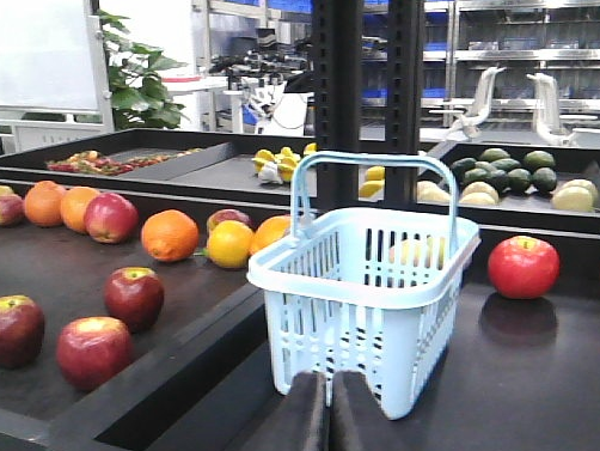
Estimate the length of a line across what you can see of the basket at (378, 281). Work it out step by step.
Actual span ≈ 23.4 cm
Edges: (266, 248), (456, 304)
Span in pixels = √((456 - 266)² + (304 - 248)²) = 198 px
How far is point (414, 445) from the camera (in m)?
0.554
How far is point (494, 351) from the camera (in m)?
0.729
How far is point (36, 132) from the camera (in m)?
2.267
